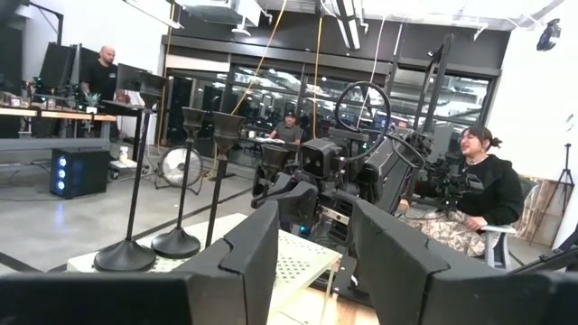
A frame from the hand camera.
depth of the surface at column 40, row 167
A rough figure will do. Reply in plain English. As far as I can tell, the surface at column 40, row 167 is 3.0m from the camera.
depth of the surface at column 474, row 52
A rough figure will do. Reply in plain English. As far as I can tell, the surface at column 474, row 52 is 4.1m from the camera.
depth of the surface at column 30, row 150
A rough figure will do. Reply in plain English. As far as I can tell, the surface at column 30, row 150 is 2.9m from the camera.
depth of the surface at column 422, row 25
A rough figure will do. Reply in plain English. As far as I can tell, the surface at column 422, row 25 is 4.3m from the camera.
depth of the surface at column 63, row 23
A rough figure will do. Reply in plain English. As far as I can tell, the surface at column 63, row 23 is 3.7m from the camera.
